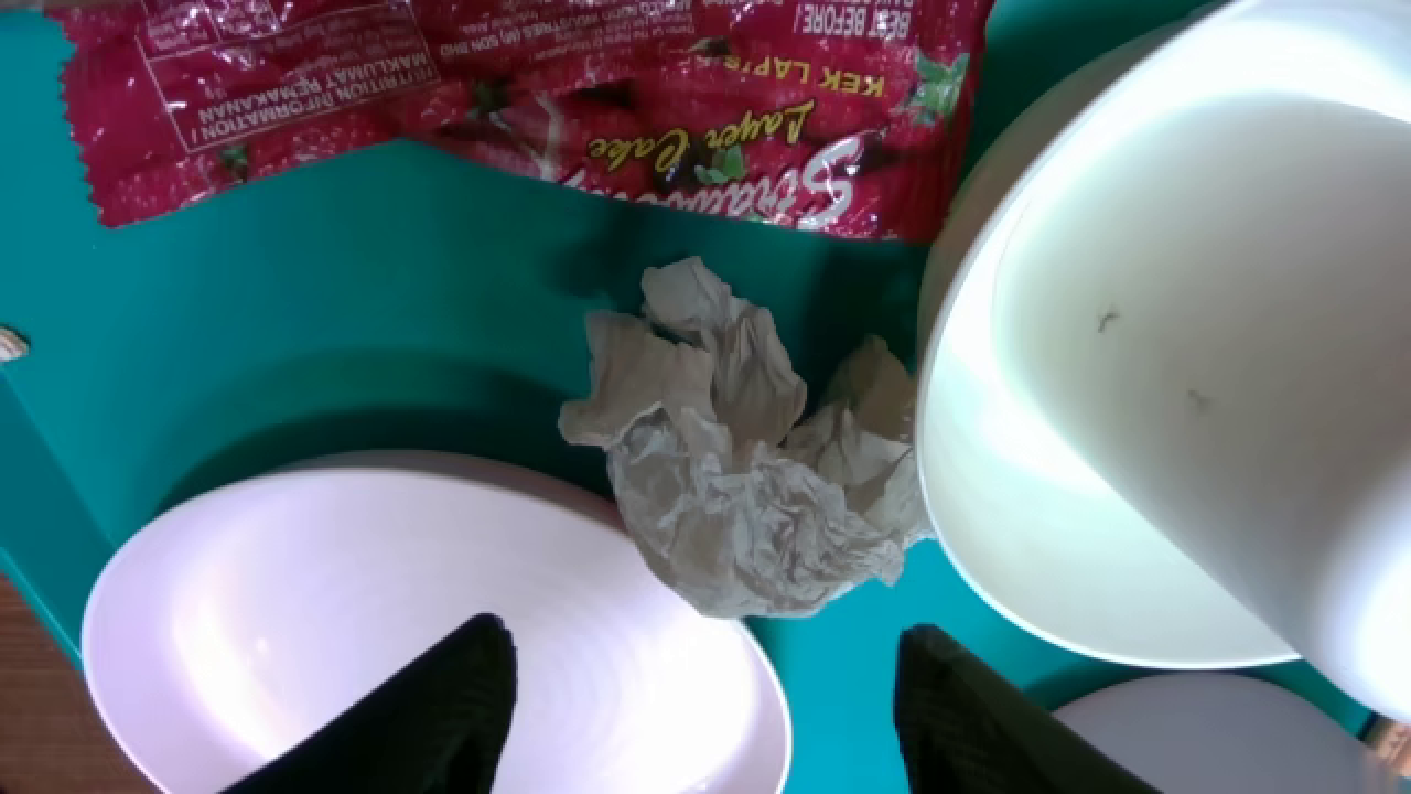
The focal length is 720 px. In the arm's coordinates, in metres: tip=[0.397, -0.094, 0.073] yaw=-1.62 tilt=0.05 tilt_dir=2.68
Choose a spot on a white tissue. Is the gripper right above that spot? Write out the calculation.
White tissue: pixel (772, 506)
Where the gripper would land: (708, 493)
Error right in the picture ~ 0.011 m
Error up in the picture ~ -0.002 m
Picture right, in the arm's axes = (cos(yaw), sin(yaw)) = (cos(-1.62), sin(-1.62)) = (-0.049, -0.999)
Picture up, in the arm's axes = (-sin(yaw), cos(yaw)) = (0.999, -0.049)
Move = error right * picture right + error up * picture up = 0.011 * (-0.049, -0.999) + (-0.002) * (0.999, -0.049) = (-0.003, -0.011) m
New position = tip + move = (0.397, -0.094) + (-0.003, -0.011) = (0.394, -0.105) m
Distance to move = sqrt((-0.003)**2 + (-0.011)**2) = 0.011 m
Lined up (within 0.02 m)? 0.011 < 0.02, so yes
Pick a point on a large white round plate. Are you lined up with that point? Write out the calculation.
Large white round plate: pixel (287, 587)
Where the gripper would land: (708, 493)
Error right in the picture ~ -0.114 m
Error up in the picture ~ -0.063 m
Picture right, in the arm's axes = (cos(yaw), sin(yaw)) = (cos(-1.62), sin(-1.62)) = (-0.049, -0.999)
Picture up, in the arm's axes = (-sin(yaw), cos(yaw)) = (0.999, -0.049)
Move = error right * picture right + error up * picture up = -0.114 * (-0.049, -0.999) + (-0.063) * (0.999, -0.049) = (-0.057, 0.117) m
New position = tip + move = (0.397, -0.094) + (-0.057, 0.117) = (0.340, 0.023) m
Distance to move = sqrt((-0.057)**2 + 0.117**2) = 0.130 m
Lined up (within 0.02 m)? 0.130 >= 0.02, so no
